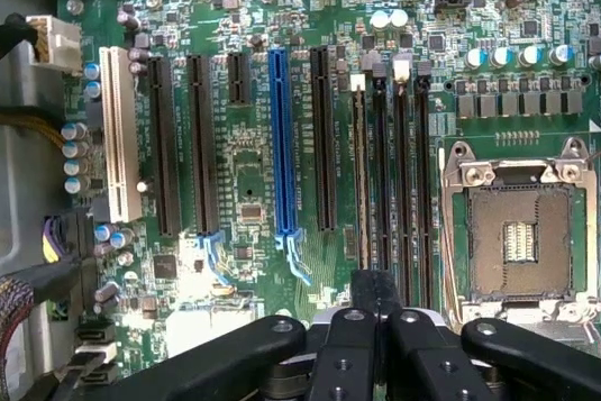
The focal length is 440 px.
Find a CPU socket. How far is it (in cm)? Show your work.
Position in the image: (522, 233)
Endpoints: (447, 234), (596, 228)
Apparent span = sqrt((596 - 447)^2 + (234 - 228)^2) = 149 px
Physical span: about 7.4 cm
Distance from the camera = focal length * physical span / apparent span = 440 * 7.4 / 149 = 21.9 cm
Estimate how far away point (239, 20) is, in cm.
22.2
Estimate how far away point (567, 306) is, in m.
0.216
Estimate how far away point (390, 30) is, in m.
0.218
